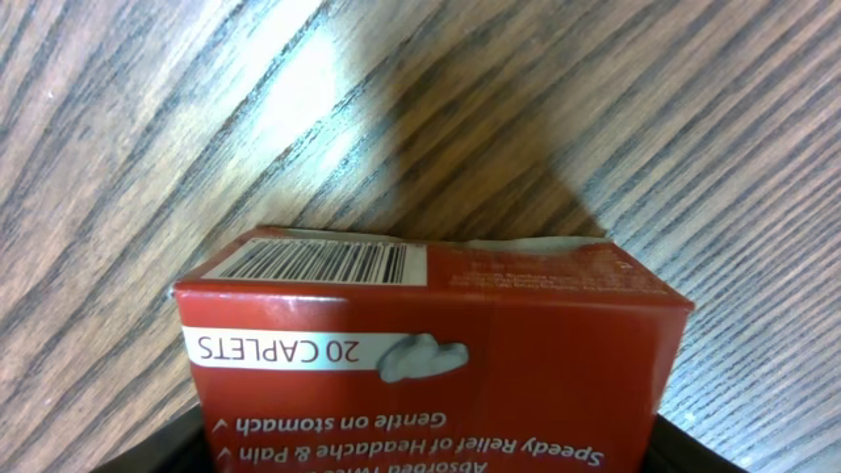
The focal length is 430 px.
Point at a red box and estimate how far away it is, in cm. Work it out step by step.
Position in the image: (396, 355)
Opposite edges: (188, 349), (673, 356)
Span in the image = √((673 - 188)² + (356 - 349)²) = 485 px
True span ≈ 6.7 cm
Distance = focal length · true span / span in the image = 430 · 6.7 / 485 = 5.9 cm
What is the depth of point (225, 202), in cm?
8.2
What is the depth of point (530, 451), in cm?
6.5
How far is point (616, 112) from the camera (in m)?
0.08
